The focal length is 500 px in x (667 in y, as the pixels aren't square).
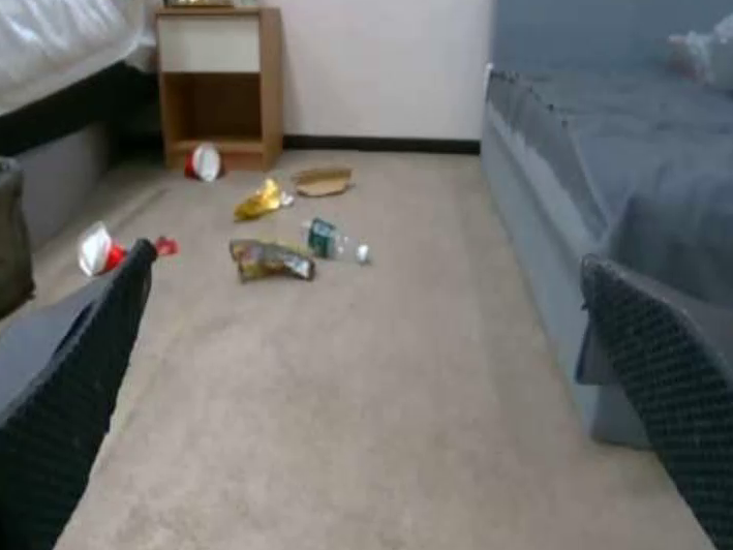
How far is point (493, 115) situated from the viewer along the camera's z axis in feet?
4.721

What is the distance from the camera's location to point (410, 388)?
79.6 cm

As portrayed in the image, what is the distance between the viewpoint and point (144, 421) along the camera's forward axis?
2.339 feet

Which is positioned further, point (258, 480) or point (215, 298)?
point (215, 298)

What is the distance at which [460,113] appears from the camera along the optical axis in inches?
76.68

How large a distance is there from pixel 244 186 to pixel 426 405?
105.9 centimetres

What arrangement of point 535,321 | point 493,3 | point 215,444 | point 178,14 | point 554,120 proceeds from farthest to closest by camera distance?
point 493,3
point 178,14
point 535,321
point 554,120
point 215,444

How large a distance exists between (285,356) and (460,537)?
1.298 feet

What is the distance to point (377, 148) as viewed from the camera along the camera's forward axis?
6.553ft

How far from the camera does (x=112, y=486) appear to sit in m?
0.609

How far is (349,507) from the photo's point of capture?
1.971 ft

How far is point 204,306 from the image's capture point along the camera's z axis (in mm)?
988

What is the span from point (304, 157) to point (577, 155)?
1.325 m

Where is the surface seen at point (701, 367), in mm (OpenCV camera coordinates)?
(55, 12, 87)

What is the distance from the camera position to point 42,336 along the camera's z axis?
0.287 feet

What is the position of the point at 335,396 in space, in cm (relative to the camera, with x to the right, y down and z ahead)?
(-4.9, 14.0, 77.3)

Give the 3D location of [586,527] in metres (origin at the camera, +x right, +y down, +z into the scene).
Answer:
(0.246, 0.213, 0.579)

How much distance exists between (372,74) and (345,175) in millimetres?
453

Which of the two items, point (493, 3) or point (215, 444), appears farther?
point (493, 3)

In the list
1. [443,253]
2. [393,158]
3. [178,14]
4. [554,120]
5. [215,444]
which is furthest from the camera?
[393,158]

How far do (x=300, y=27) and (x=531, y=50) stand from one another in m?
0.822

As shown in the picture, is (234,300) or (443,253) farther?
(443,253)

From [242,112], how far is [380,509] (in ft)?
5.047
